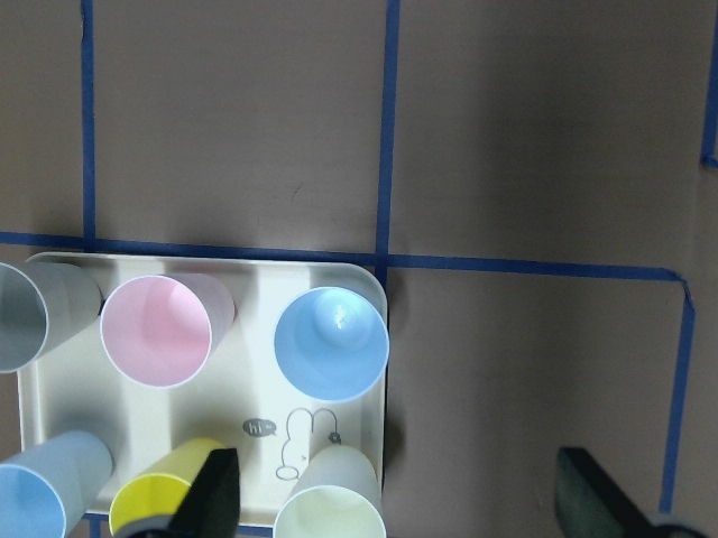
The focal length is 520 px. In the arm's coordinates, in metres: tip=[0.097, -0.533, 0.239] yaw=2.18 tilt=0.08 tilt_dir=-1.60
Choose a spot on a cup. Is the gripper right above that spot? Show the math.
Cup: at (51, 482)
Spot straight below the gripper: (400, 320)
Error right in the picture ~ -0.248 m
Error up in the picture ~ -0.101 m
Picture right, in the arm's axes = (cos(yaw), sin(yaw)) = (cos(2.18), sin(2.18)) = (-0.572, 0.820)
Picture up, in the arm's axes = (-sin(yaw), cos(yaw)) = (-0.820, -0.572)
Move = error right * picture right + error up * picture up = -0.248 * (-0.572, 0.820) + (-0.101) * (-0.820, -0.572) = (0.225, -0.146) m
Target = tip + move = (0.097, -0.533) + (0.225, -0.146) = (0.322, -0.679) m
Distance to move = sqrt(0.225**2 + (-0.146)**2) = 0.268 m
Lined up (within 0.02 m)? 0.268 >= 0.02, so no
